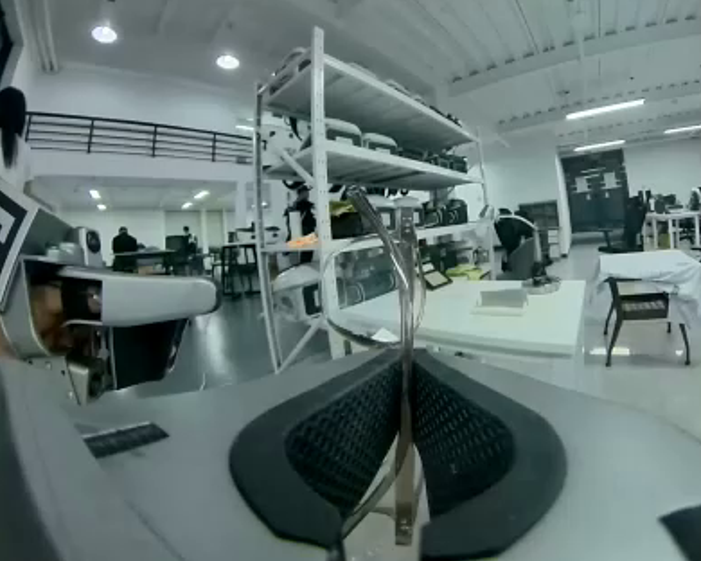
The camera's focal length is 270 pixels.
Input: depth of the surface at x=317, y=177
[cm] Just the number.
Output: 102.5
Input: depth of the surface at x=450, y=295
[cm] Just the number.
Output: 107.8
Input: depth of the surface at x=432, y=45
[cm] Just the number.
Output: 199.8
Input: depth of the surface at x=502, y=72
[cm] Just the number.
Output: 219.3
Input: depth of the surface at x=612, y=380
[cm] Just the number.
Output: 119.4
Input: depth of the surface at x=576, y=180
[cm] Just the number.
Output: 395.1
